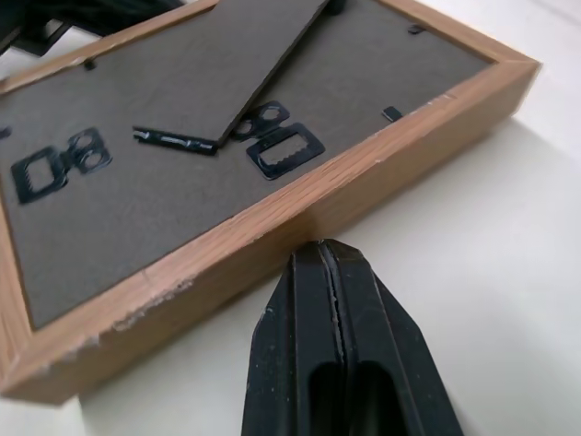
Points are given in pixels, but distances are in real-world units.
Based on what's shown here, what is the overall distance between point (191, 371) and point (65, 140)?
87 mm

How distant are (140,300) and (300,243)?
0.139 ft

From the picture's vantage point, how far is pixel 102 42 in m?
0.155

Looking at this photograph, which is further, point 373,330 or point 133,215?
point 133,215

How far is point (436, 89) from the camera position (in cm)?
11.4

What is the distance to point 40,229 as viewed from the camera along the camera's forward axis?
9.7cm

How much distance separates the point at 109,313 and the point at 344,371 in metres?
0.052

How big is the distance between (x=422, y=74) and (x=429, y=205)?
43mm

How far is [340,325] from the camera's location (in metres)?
0.063

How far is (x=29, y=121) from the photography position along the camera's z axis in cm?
12.9

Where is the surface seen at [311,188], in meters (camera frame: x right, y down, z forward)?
(0.005, -0.007, 0.092)

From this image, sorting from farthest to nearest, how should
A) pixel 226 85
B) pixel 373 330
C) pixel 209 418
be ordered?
1. pixel 226 85
2. pixel 209 418
3. pixel 373 330

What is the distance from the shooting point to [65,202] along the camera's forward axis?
102 millimetres

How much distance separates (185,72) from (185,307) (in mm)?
91

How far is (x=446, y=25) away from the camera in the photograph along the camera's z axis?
0.131m

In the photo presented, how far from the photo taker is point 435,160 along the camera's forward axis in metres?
0.113

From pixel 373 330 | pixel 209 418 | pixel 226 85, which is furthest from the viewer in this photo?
pixel 226 85

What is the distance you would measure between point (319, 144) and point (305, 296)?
5.3 cm

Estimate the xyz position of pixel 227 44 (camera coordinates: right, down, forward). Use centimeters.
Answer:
(-2.4, -6.8, 14.1)

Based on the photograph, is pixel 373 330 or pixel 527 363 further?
pixel 527 363

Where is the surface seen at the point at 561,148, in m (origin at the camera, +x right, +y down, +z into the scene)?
(0.096, -0.024, 0.128)

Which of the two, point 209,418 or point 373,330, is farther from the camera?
point 209,418

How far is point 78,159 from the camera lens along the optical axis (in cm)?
11.3
